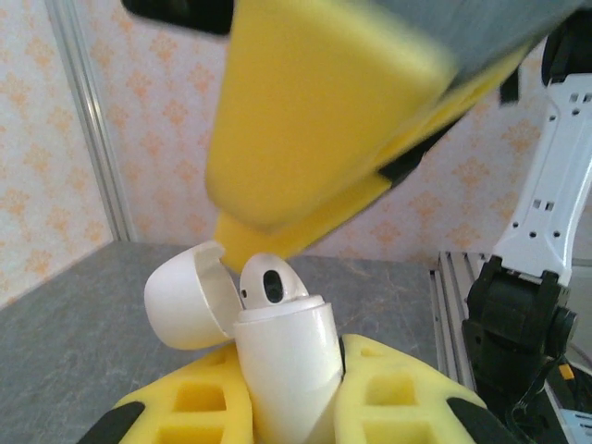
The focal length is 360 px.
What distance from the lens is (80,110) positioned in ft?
2.524

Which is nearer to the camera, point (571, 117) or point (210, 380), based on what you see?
point (210, 380)

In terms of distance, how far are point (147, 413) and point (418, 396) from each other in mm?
45

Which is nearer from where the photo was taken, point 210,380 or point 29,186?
point 210,380

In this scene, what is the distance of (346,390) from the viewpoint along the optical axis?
65 millimetres

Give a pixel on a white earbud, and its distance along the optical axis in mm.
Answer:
[269,282], 73 mm

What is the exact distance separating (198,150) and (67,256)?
35.6cm

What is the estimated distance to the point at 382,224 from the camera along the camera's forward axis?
2.357ft

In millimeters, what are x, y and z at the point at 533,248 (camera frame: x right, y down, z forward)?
(227, 24, 339)

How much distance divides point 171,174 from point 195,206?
8.8cm

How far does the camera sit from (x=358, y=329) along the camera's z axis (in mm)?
515

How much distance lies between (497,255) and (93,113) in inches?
31.49

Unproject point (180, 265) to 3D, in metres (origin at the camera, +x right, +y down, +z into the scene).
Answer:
(-0.022, 0.008, 0.071)

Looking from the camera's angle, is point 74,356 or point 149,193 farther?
point 149,193

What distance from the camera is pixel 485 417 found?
0.185 ft

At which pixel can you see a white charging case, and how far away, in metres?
(289, 369), 0.064 metres

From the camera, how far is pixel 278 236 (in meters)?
0.108

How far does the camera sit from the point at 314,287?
2.039 feet

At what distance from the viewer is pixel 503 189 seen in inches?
25.00
